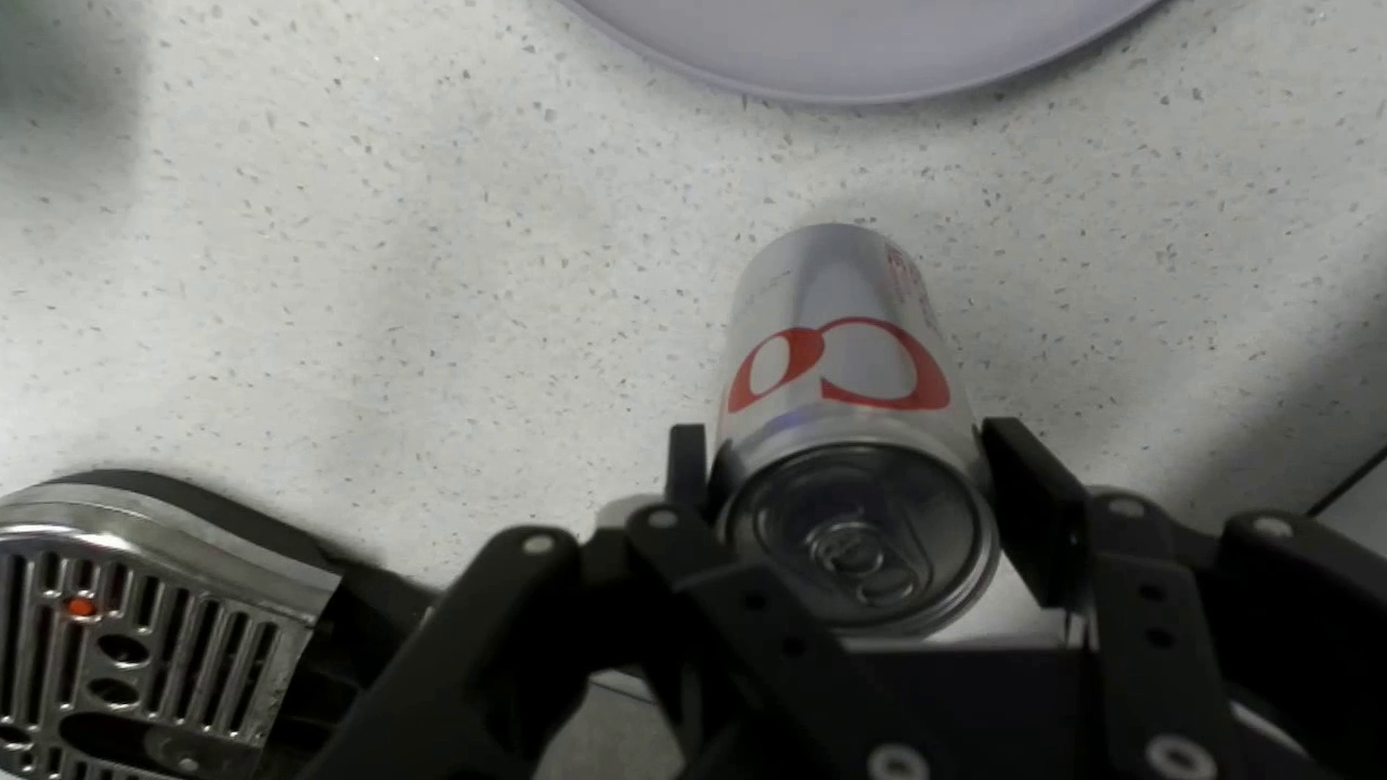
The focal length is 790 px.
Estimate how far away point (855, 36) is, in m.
0.23
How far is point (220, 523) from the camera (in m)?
0.31
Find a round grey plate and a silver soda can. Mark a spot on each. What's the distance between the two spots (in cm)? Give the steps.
Round grey plate: at (859, 52), depth ≈ 22.6 cm
Silver soda can: at (850, 464), depth ≈ 14.3 cm
Difference in the image plane ≈ 11.0 cm
Depth difference = 22.6 - 14.3 = 8.3 cm
Total distance = sqrt(difference in the image plane^2 + depth difference^2) = sqrt(11.0^2 + 8.3^2) = 13.8 cm
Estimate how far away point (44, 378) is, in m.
0.30
